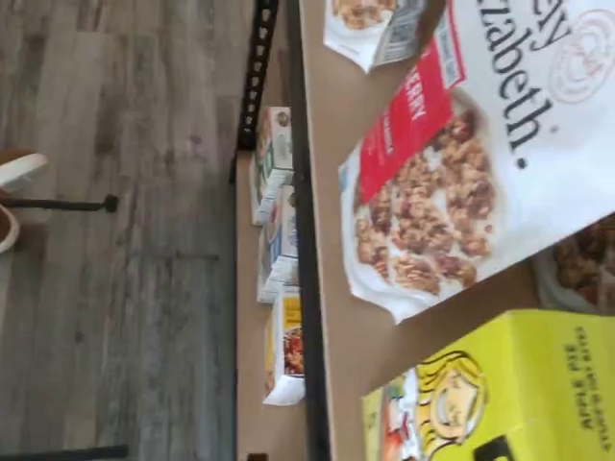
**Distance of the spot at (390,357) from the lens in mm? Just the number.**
347

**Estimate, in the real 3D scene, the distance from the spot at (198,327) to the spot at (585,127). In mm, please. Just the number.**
941

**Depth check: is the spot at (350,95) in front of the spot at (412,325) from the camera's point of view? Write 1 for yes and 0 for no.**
0

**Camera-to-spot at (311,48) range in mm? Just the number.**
447

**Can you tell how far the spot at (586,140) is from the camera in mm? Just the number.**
213

